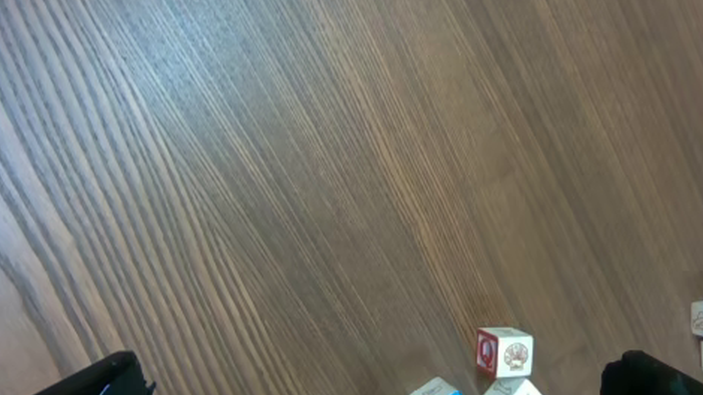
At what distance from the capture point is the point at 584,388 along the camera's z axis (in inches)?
15.68

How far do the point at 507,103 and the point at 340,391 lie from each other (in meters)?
0.253

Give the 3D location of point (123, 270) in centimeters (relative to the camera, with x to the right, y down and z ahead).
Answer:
(-13.8, 4.4, 30.1)

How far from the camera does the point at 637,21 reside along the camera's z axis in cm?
42.6

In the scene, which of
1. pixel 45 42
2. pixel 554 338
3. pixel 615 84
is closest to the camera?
pixel 45 42

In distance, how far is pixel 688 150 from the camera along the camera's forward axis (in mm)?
440

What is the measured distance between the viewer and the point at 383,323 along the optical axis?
34.7cm

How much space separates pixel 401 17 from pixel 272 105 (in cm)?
11.8

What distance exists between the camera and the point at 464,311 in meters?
0.366

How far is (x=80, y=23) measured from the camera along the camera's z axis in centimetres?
29.8

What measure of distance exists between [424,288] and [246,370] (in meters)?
0.136

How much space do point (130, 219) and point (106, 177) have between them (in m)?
0.028

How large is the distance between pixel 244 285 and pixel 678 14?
0.460m

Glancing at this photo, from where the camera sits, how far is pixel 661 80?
1.417ft

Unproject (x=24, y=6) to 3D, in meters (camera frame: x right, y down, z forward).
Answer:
(-0.187, -0.110, 0.291)

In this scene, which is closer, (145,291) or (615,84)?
(145,291)

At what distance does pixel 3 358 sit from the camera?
0.284 m

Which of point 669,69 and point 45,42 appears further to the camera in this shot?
point 669,69

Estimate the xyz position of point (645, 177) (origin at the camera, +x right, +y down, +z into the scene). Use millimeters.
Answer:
(268, -18, 424)

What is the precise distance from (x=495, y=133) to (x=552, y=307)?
0.496 ft

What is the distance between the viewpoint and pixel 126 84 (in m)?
0.304

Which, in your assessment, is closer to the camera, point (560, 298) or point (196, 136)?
point (196, 136)

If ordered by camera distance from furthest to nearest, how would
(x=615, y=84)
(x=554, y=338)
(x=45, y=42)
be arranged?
(x=615, y=84), (x=554, y=338), (x=45, y=42)
